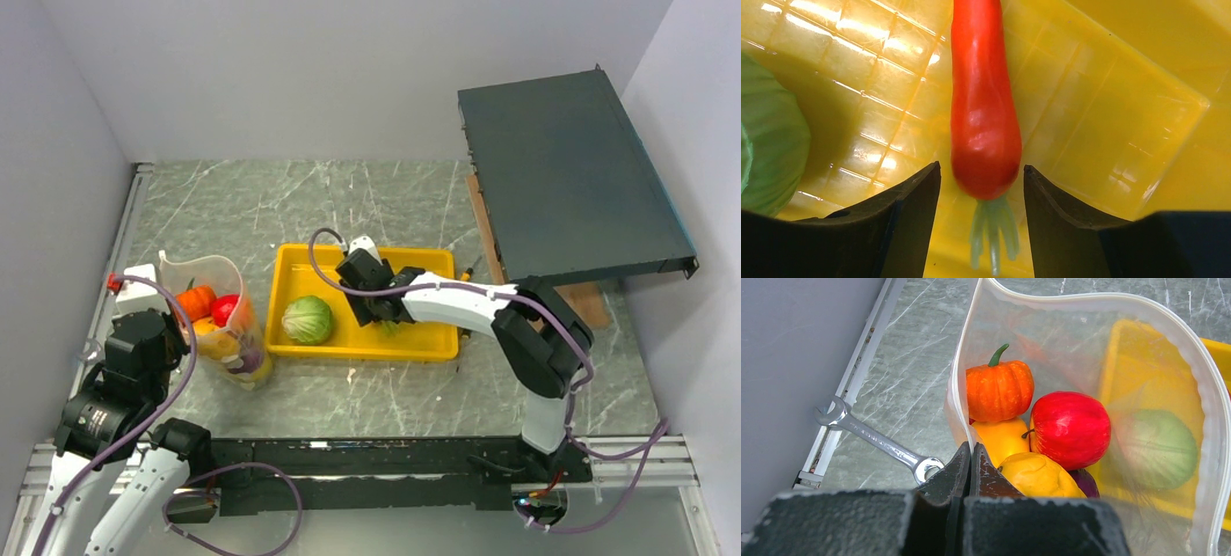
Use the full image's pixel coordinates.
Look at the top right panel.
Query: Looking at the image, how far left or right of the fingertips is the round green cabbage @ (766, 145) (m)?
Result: 0.085 metres left.
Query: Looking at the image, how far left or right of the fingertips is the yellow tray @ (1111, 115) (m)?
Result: 0.093 metres right.
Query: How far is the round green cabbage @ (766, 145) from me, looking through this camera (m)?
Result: Approximately 0.101 metres.
